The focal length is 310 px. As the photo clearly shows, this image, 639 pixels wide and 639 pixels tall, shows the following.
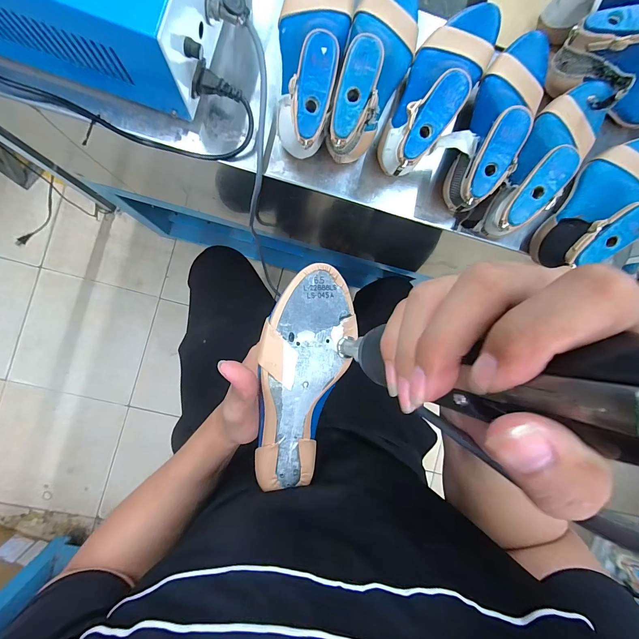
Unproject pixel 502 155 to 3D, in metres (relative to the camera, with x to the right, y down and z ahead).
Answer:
(0.208, -0.186, 0.353)

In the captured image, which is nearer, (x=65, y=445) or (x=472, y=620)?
(x=472, y=620)

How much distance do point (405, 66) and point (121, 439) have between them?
1.340 m

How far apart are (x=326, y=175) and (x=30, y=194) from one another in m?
1.233

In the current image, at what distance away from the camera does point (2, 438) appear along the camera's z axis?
1.088 m

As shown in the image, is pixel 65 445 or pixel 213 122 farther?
pixel 65 445

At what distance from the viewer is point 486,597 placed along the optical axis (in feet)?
0.685

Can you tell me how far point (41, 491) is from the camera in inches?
43.36

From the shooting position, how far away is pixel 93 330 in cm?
111.8

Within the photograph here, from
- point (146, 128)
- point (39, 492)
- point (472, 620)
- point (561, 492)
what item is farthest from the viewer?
point (39, 492)

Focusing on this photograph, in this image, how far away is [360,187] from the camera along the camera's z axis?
0.438m

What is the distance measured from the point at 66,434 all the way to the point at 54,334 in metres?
0.361

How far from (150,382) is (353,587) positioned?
3.835 ft

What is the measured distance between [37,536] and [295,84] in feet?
5.198

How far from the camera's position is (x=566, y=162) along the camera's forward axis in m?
0.356

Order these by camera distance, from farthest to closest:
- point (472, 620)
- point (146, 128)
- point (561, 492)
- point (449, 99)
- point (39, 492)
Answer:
point (39, 492) → point (146, 128) → point (449, 99) → point (472, 620) → point (561, 492)

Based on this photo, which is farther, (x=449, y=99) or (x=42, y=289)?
(x=42, y=289)

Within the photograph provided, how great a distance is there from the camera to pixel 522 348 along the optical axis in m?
0.094

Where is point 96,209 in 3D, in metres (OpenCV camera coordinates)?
(-0.776, -0.383, 1.081)

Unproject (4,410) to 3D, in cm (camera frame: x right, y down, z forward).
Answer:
(-110.5, 32.0, 108.8)

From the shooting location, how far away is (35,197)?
3.580 ft

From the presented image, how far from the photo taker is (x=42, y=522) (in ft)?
3.584

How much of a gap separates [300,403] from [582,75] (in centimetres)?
58.9
